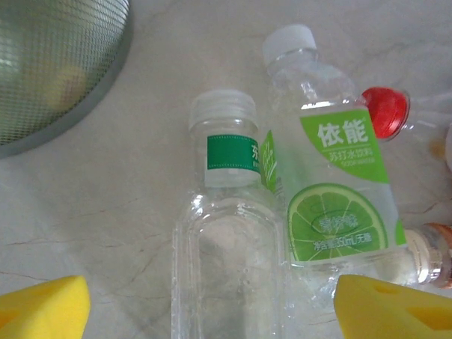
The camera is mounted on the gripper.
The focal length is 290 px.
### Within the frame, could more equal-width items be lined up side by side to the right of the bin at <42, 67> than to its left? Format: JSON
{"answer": "yes"}

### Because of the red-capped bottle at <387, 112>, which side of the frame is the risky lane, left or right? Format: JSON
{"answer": "right"}

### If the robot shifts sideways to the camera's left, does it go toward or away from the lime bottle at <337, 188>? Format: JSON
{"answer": "away from"}

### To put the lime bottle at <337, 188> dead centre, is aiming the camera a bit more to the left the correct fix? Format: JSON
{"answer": "no"}

